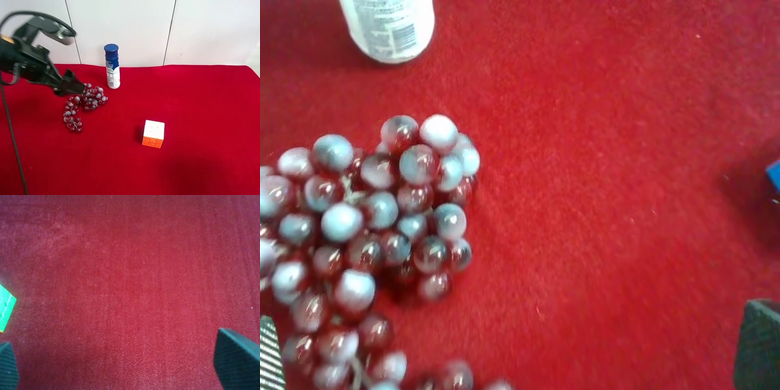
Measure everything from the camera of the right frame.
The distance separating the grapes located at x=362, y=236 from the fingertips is 16 centimeters.
